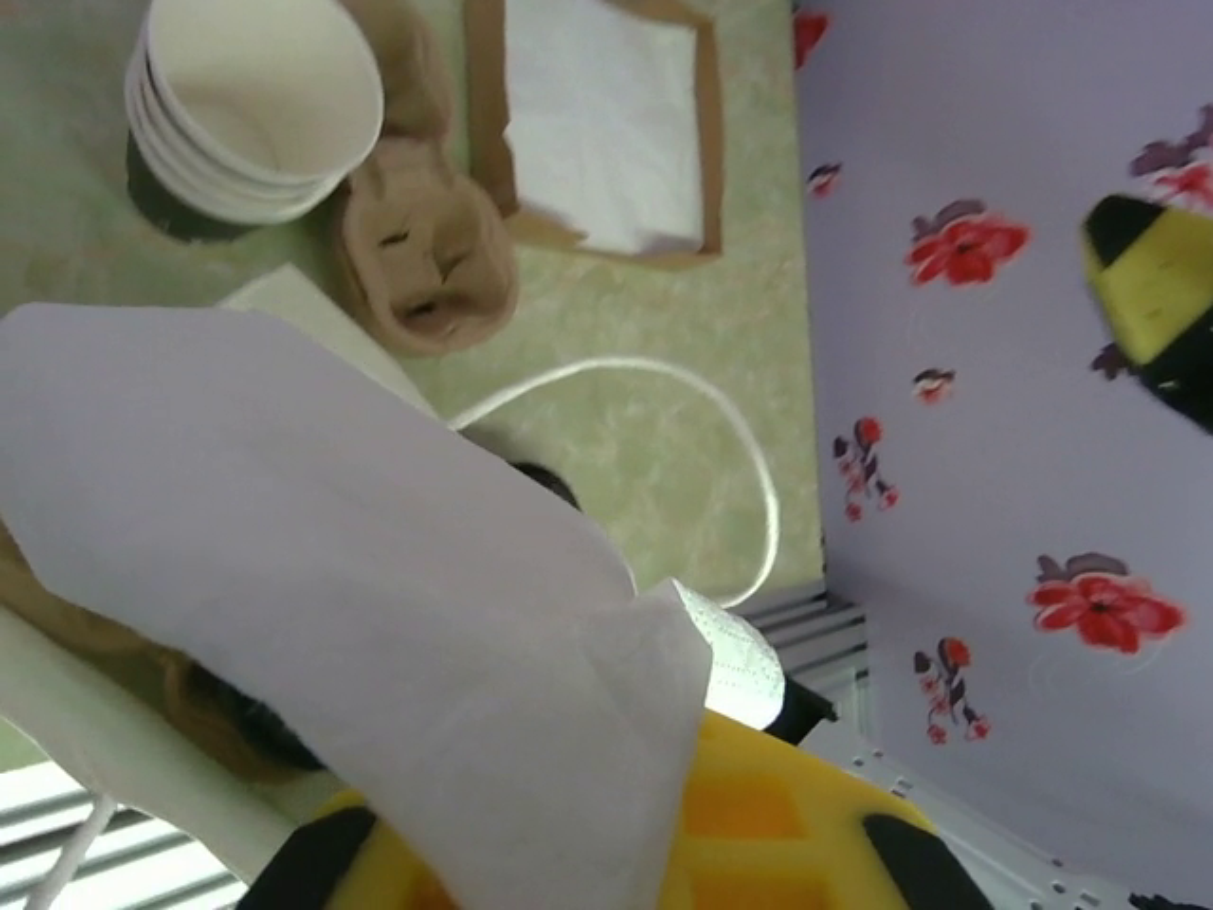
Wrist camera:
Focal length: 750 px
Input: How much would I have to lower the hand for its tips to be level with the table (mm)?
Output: Around 389 mm
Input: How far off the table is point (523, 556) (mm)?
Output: Around 392 mm
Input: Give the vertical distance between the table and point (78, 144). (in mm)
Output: Around 0 mm
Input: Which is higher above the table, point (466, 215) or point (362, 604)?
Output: Point (362, 604)
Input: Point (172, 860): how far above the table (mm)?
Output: Around 0 mm
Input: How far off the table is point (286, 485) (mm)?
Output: Around 382 mm
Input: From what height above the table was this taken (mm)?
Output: Around 463 mm
